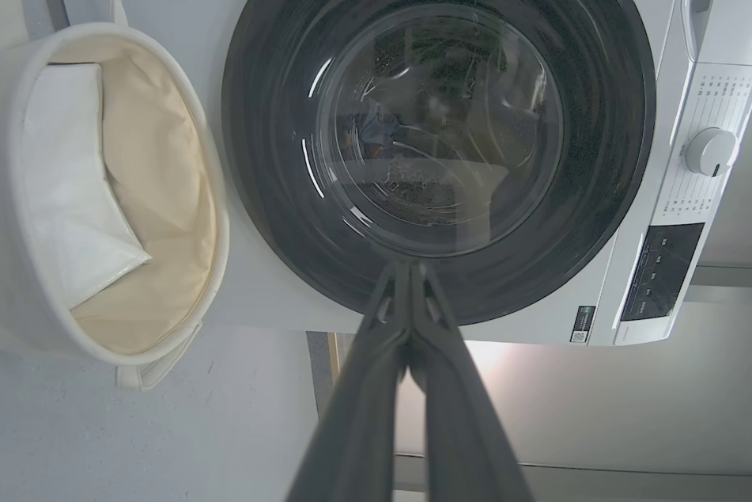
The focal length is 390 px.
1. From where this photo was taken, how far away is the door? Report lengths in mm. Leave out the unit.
464
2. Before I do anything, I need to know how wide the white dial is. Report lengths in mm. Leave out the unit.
45
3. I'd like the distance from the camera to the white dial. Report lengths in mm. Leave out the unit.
418
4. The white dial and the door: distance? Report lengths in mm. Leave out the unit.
497
